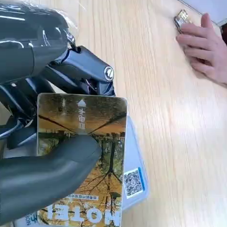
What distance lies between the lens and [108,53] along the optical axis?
261 millimetres

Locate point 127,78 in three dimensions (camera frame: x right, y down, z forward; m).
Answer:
(0.018, -0.045, 0.273)

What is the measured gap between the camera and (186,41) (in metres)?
0.38

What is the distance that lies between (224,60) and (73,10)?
286mm

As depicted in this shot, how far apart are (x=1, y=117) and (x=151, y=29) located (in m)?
0.28

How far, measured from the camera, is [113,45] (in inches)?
10.73

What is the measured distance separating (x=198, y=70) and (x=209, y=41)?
0.174 feet

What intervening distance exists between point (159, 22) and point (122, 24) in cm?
10.2

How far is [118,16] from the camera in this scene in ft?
0.97

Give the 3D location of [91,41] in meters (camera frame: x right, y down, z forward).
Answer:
(-0.027, -0.087, 0.248)

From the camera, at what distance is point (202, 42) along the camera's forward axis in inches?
14.51

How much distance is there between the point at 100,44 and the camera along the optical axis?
257 mm

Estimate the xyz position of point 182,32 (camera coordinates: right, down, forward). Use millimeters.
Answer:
(128, -151, 394)

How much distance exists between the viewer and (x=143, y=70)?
301mm

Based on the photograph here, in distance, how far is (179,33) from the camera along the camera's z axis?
15.93 inches

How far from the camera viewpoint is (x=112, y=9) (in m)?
0.29
